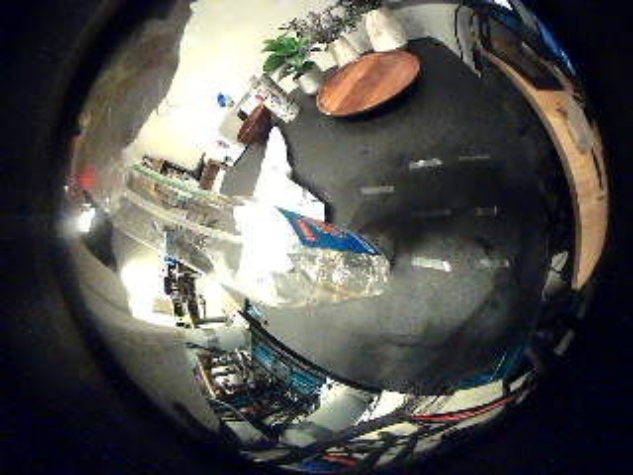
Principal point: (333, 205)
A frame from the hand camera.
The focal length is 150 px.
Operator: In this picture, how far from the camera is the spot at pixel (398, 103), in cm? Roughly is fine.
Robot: roughly 25 centimeters
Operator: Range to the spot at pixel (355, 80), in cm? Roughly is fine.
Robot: roughly 29 centimeters
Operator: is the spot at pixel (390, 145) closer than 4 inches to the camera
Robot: no
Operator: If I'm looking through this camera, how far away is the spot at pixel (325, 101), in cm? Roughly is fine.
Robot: roughly 32 centimeters
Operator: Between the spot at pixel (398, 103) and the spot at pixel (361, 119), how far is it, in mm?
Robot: roughly 85 millimeters
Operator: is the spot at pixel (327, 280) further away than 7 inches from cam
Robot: no
